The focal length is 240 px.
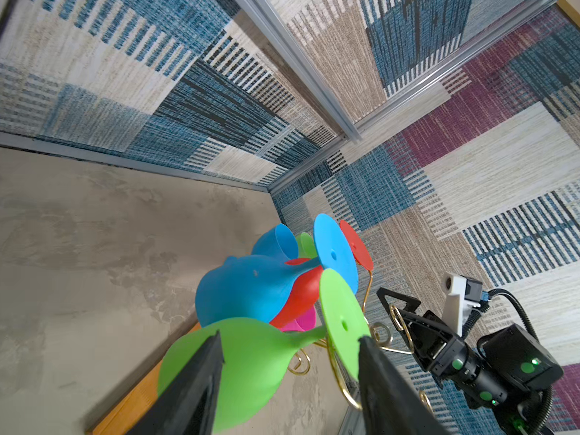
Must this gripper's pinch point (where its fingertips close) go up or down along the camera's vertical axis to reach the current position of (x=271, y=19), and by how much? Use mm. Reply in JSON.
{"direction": "up", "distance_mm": 311}

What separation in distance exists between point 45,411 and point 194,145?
1.594 feet

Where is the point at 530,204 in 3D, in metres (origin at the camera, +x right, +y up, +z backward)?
(0.616, 0.032, -0.624)

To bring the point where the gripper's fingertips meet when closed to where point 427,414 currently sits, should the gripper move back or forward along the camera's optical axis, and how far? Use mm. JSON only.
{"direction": "back", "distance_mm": 36}

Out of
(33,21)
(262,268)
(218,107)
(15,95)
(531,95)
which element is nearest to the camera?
(262,268)

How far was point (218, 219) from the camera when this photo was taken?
647 mm

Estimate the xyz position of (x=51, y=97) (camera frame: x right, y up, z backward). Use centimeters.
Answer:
(-35.6, 16.8, -35.8)

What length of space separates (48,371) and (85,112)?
356mm

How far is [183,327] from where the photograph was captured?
1.453ft

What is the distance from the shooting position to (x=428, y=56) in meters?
0.646

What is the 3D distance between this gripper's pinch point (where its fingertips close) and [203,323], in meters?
0.197

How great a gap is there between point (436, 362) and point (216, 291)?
32.1cm

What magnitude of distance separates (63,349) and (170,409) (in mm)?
368

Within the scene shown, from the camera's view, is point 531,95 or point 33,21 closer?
point 33,21

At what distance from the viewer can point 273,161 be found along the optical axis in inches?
32.47

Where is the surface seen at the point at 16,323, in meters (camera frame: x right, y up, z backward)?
(-0.317, -0.116, -0.284)

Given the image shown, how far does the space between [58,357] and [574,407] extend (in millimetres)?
1036

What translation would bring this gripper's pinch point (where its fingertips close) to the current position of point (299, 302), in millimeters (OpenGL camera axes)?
(14, -67, -262)

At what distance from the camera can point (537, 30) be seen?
622 millimetres

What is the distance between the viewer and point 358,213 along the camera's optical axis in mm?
847

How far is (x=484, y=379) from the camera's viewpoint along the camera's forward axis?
1.202 ft

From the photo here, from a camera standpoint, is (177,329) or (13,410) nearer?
(13,410)

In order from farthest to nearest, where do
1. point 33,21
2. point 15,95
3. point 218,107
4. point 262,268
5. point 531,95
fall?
point 531,95 > point 218,107 > point 15,95 > point 33,21 > point 262,268

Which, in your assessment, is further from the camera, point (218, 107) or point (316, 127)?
point (316, 127)

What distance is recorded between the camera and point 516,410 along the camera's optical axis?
35.6cm

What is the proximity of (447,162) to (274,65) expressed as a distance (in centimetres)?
56.4

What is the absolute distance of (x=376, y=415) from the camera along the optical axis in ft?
0.262
